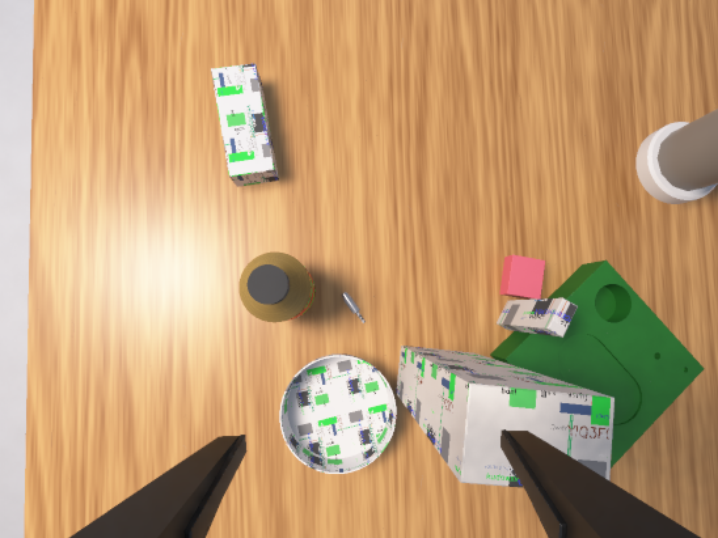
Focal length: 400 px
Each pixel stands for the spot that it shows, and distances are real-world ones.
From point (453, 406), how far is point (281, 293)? 15 cm.
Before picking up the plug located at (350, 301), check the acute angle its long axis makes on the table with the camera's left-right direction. 55 deg.
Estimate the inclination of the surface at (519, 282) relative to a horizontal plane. 0 deg.
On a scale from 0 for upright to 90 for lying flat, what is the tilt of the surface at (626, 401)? 90 deg.
